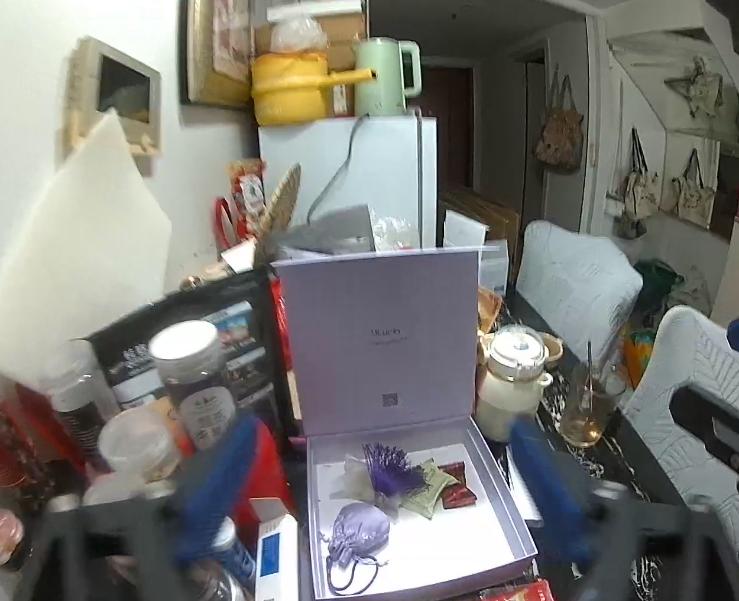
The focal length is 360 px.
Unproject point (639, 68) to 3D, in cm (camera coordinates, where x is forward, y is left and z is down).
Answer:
(133.9, -155.3, -138.5)

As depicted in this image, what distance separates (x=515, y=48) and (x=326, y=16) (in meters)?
2.29

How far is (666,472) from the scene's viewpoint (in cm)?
38.5

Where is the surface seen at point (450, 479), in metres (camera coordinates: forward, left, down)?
(0.396, -0.098, 0.217)

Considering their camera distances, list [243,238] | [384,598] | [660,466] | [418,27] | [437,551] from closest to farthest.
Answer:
1. [384,598]
2. [437,551]
3. [660,466]
4. [243,238]
5. [418,27]

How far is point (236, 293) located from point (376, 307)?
0.15 meters

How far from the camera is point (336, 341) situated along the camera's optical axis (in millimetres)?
403

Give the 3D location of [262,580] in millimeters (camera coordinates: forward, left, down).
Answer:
(240, 97, 245)

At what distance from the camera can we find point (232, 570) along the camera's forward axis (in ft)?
0.74

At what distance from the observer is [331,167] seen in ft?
3.19

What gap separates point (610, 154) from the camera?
5.117 feet

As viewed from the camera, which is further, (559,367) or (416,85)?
(416,85)

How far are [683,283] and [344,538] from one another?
2184mm

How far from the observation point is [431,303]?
40.4cm

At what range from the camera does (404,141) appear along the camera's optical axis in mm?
956

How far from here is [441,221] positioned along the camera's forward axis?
123.3 centimetres

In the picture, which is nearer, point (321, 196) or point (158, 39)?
point (158, 39)

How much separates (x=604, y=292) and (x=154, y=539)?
0.78 meters

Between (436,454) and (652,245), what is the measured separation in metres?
2.25

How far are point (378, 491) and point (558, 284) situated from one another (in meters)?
0.67

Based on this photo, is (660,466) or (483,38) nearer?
(660,466)

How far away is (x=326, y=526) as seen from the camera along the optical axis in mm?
364

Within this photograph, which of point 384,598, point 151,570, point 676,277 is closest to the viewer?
point 151,570
